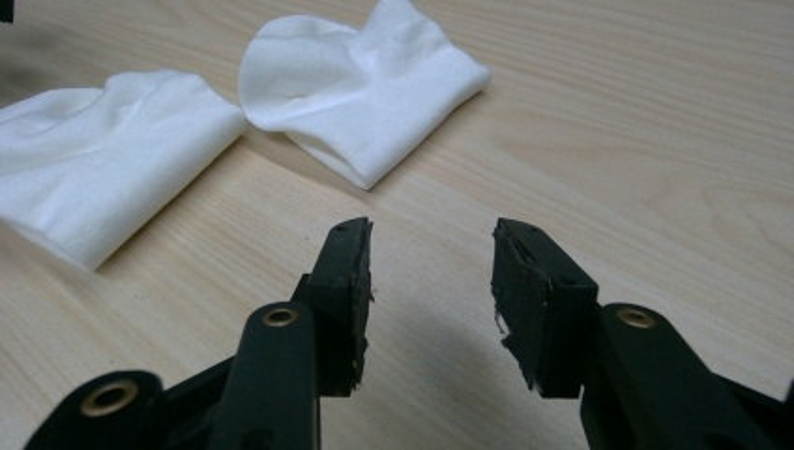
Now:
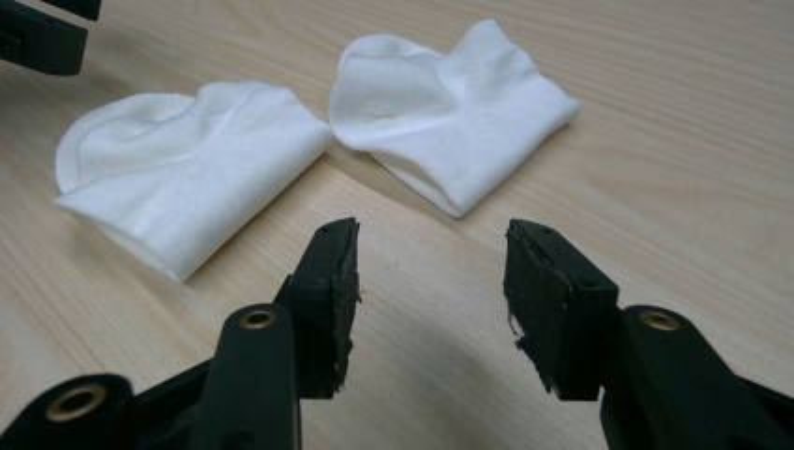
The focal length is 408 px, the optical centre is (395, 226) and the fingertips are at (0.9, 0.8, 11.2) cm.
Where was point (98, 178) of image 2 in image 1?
[0, 175]
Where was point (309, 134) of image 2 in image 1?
[220, 118]
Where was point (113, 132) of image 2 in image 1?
[17, 128]
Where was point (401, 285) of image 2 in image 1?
[310, 258]
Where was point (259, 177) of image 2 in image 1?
[166, 163]
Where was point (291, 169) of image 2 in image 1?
[202, 154]
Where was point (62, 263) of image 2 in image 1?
out of view
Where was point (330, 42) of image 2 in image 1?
[253, 26]
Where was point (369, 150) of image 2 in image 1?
[280, 130]
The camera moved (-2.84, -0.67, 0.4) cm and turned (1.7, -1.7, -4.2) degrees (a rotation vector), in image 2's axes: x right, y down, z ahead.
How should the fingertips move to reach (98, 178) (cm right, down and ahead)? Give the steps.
Same point in image 1: (0, 175)
Lens distortion: small
With the camera's turn undone = (0, 175) rotated by (-1.7, 1.7, 4.2) degrees = (29, 161)
Disparity in x = 29 - 98 = -69 px
Pixels from centre = 29 - 395 = -366 px
Depth = (focal length * move right - pixels from centre * move ahead) / disparity = (408 * (-2.84) - (-366) * 0.4) / (-69) = (-1158.72 - (-146.4)) / (-69) = -1012.32 / (-69) = 14.7 cm
Right of the camera = (x - centre x) * depth / focal length = (98 - 395) * 14.7 / 408 = -10.7 cm
Down from the camera = (y - centre y) * depth / focal length = (178 - 226) * 14.7 / 408 = -1.7 cm
Offset = (right, down, depth) - fingertips = (-10.7, -1.7, 14.7) - (0.9, 0.8, 11.2) = (-11.6, -2.5, 3.5) cm
Would the fingertips close on that exact spot? no
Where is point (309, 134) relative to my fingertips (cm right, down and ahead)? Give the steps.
Same point in image 1: (220, 118)
Lens distortion: small
With the camera's turn undone = (220, 118) rotated by (-1.7, 1.7, 4.2) degrees = (243, 120)
Disparity in x = 243 - 309 = -66 px
Pixels from centre = 243 - 395 = -152 px
Depth = (focal length * move right - pixels from centre * move ahead) / disparity = (408 * (-2.84) - (-152) * 0.4) / (-66) = (-1158.72 - (-60.8)) / (-66) = -1097.92 / (-66) = 16.6 cm
Right of the camera = (x - centre x) * depth / focal length = (309 - 395) * 16.6 / 408 = -3.5 cm
Down from the camera = (y - centre y) * depth / focal length = (134 - 226) * 16.6 / 408 = -3.7 cm
Offset = (right, down, depth) - fingertips = (-3.5, -3.7, 16.6) - (0.9, 0.8, 11.2) = (-4.4, -4.5, 5.4) cm
Would the fingertips close on that exact spot? no
